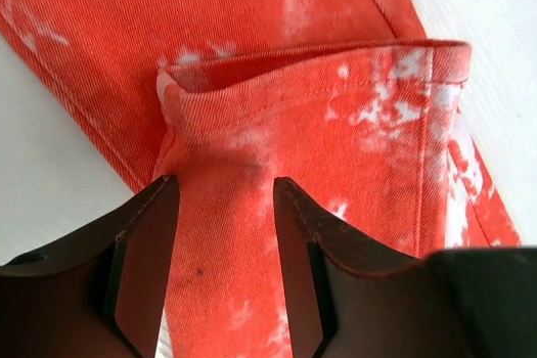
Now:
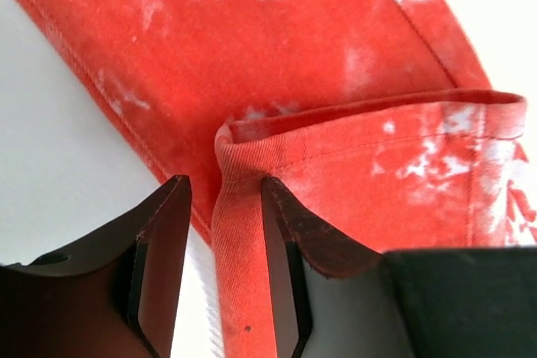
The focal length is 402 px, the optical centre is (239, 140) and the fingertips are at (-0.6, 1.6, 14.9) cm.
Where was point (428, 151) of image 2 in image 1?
[380, 97]
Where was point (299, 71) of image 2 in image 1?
[235, 7]
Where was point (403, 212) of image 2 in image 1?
[356, 159]
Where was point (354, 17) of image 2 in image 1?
out of view
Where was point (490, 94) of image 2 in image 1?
[430, 42]
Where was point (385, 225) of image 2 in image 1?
[338, 172]
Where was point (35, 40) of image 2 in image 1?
out of view
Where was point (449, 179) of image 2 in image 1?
[401, 126]
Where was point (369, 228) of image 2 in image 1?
[323, 175]
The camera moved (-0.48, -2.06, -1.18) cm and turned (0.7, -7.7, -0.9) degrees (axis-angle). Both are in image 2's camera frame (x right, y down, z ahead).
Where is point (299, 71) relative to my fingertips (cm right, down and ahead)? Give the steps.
In image 1: (235, 7)
Lens distortion: small
With the camera's turn undone = (235, 7) rotated by (-0.7, 7.7, 0.9) degrees = (291, 12)
Shift in y = 12 - 71 = -59 px
Pixels from centre = 12 - 140 = -128 px
Depth = (focal length · move down - pixels from centre · move ahead) / shift = (402 · (-2.06) - (-128) · (-1.18)) / (-59) = (-828.12 - 151.04) / (-59) = -979.16 / (-59) = 16.6 cm
Right of the camera = (x - centre x) · depth / focal length = (299 - 239) · 16.6 / 402 = 2.5 cm
Down from the camera = (y - centre y) · depth / focal length = (71 - 140) · 16.6 / 402 = -2.8 cm
From the fingertips = (right, down, depth) - fingertips = (2.5, -2.8, 16.6) - (-0.6, 1.6, 14.9) = (3.1, -4.4, 1.7) cm
Would the fingertips close on that exact spot? no
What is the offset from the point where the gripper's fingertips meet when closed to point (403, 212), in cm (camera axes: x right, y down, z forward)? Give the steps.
In image 1: (356, 159)
Lens distortion: small
With the camera's turn undone = (356, 159) rotated by (-0.7, 7.7, 0.9) degrees = (417, 167)
Shift in y = 167 - 212 = -45 px
Pixels from centre = 167 - 140 = 27 px
Depth = (focal length · move down - pixels from centre · move ahead) / shift = (402 · (-2.06) - 27 · (-1.18)) / (-45) = (-828.12 - (-31.86)) / (-45) = -796.26 / (-45) = 17.7 cm
Right of the camera = (x - centre x) · depth / focal length = (403 - 239) · 17.7 / 402 = 7.2 cm
Down from the camera = (y - centre y) · depth / focal length = (212 - 140) · 17.7 / 402 = 3.2 cm
From the fingertips = (right, down, depth) - fingertips = (7.2, 3.2, 17.7) - (-0.6, 1.6, 14.9) = (7.8, 1.6, 2.8) cm
Would the fingertips close on that exact spot? no
